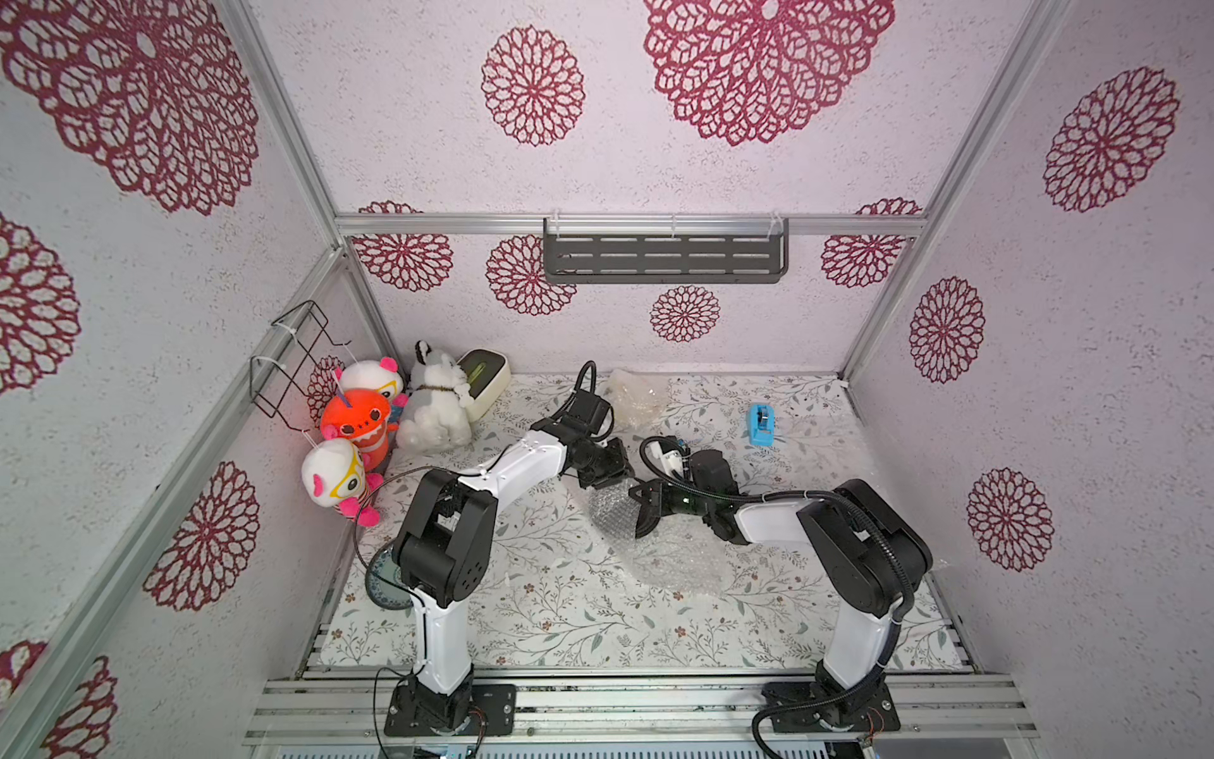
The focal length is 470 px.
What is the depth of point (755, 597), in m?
0.878
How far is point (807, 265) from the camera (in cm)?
105.3
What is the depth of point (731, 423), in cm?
114.6
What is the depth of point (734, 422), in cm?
114.7
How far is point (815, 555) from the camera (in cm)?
55.4
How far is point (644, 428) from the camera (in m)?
1.126
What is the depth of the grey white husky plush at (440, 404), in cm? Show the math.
Actual size ≈ 20.8 cm
Edge pixels: (430, 450), (450, 358)
Apparent size = √((450 − 430)² + (450 − 358)²) = 94 px
Depth = focal length × actual size ÷ apparent size = 470 × 20.8 ÷ 94 = 104.0 cm
